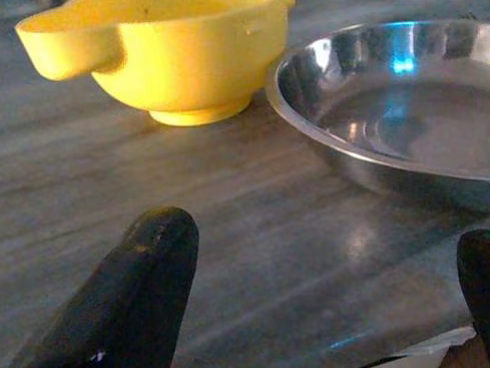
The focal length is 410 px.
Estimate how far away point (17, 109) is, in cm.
23.6
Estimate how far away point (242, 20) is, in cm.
16.8
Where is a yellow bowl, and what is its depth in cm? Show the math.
Position in the image: (171, 53)
Edges: (34, 65), (286, 40)
Span in pixels = sqrt((286 - 34)^2 + (65 - 40)^2) = 253 px
Physical span: about 10.9 cm
Depth = focal length * physical span / span in pixels = 410 * 10.9 / 253 = 17.7 cm
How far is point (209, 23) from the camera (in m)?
0.16
